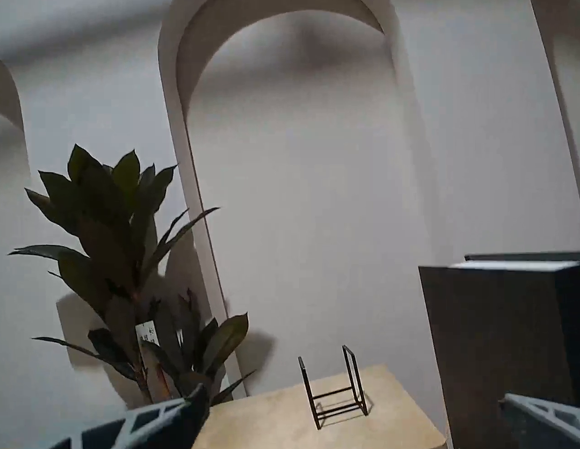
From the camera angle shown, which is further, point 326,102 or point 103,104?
point 326,102

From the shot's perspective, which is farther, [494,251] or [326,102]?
[326,102]

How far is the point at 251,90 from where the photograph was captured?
5.412ft

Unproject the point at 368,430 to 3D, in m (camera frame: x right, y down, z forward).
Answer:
(0.146, 0.404, 0.818)

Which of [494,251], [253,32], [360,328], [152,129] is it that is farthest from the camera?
[253,32]

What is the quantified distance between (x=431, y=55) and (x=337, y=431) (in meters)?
1.205

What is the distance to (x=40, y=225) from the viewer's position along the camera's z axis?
1631mm

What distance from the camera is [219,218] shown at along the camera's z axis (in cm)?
162.3

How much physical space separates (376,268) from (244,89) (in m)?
0.796

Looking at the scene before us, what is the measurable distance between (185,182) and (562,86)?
1.456m

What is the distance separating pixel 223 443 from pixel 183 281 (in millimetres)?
587

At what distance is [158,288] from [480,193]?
42.37 inches

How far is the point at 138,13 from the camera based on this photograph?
149.7 cm

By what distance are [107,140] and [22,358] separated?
2.835ft

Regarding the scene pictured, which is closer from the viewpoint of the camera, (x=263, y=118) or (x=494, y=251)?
(x=494, y=251)

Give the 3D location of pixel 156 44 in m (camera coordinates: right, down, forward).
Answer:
(-0.435, -0.580, 1.483)

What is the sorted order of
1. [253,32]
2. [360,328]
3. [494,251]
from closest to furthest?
[494,251] < [360,328] < [253,32]

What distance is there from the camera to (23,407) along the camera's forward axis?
1.598 metres

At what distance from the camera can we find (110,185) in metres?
1.183

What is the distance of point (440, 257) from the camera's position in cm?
151.1

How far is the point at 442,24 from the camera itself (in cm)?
144.5

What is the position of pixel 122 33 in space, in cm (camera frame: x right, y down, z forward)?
(-55.2, -62.5, 149.4)

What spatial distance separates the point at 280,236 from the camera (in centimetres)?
160.2
